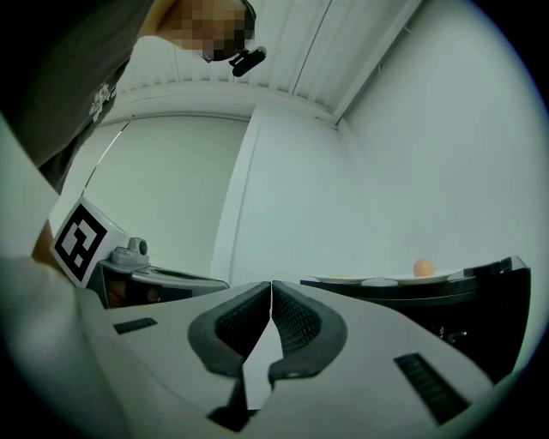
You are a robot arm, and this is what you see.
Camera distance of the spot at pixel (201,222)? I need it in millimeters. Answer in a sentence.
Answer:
Seen from the camera, the spot at pixel (201,222) lies at a depth of 847 millimeters.
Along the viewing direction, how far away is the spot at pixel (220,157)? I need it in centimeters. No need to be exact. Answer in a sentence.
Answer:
The z-distance from the camera to the spot at pixel (220,157) is 105 centimeters.
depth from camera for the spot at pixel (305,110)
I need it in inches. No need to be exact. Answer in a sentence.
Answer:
In this image, the depth of the spot at pixel (305,110) is roughly 49 inches.
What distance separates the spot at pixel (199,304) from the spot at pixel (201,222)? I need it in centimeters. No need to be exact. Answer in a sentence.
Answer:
Going straight from the spot at pixel (199,304) to the spot at pixel (201,222) covers 92 centimeters.
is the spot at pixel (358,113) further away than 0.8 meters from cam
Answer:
Yes
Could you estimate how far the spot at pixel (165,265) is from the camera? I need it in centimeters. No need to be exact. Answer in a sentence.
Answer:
The z-distance from the camera to the spot at pixel (165,265) is 70 centimeters.
